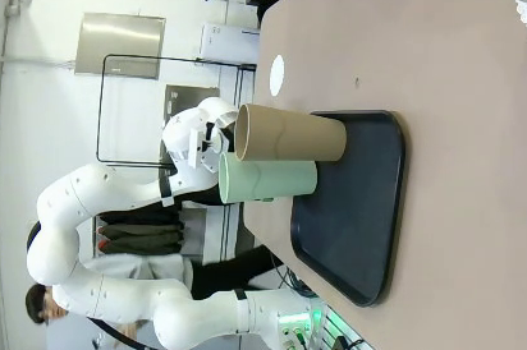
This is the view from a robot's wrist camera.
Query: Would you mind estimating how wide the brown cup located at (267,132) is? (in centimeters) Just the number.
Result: 7.0
